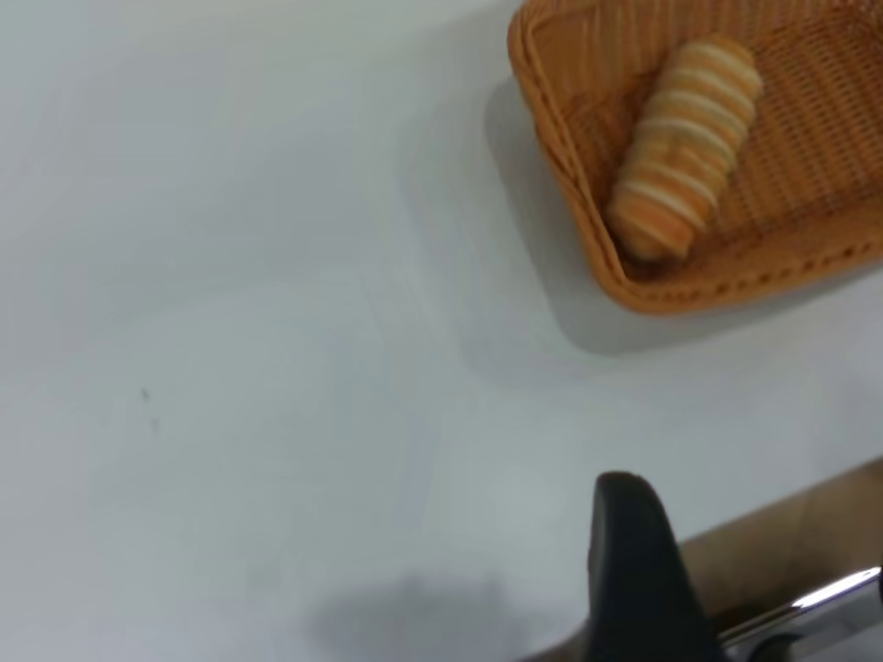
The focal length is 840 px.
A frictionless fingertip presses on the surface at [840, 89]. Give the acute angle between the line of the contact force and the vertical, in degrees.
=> 2
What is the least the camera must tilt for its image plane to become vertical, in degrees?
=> 76
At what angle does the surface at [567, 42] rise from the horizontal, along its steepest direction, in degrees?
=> 69
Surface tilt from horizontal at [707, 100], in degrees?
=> 5
